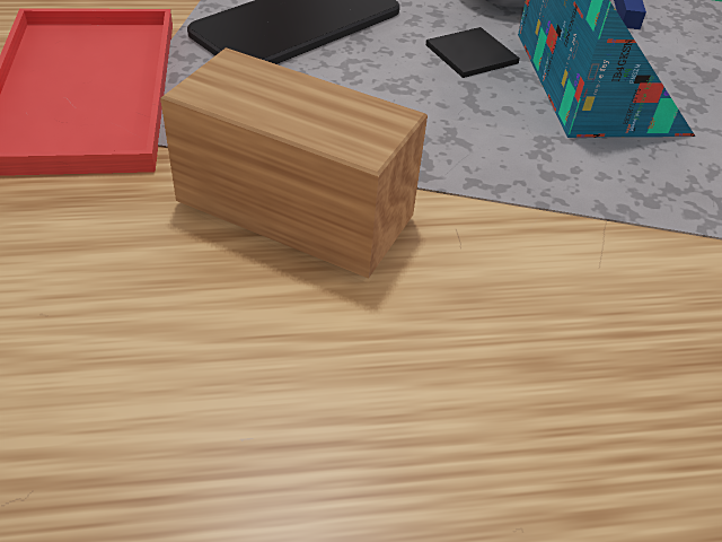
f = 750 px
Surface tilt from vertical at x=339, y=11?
90 deg.

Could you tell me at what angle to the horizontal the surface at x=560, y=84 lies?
90 deg.

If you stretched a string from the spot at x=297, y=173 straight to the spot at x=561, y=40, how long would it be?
0.234 m.

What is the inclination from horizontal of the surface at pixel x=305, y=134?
0 deg.

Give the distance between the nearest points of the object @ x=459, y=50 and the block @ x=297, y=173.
0.153 m.

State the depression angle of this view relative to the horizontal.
46 deg.

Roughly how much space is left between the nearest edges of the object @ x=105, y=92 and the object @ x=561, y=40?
0.260 m.

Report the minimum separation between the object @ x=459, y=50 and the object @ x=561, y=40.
0.010 m.

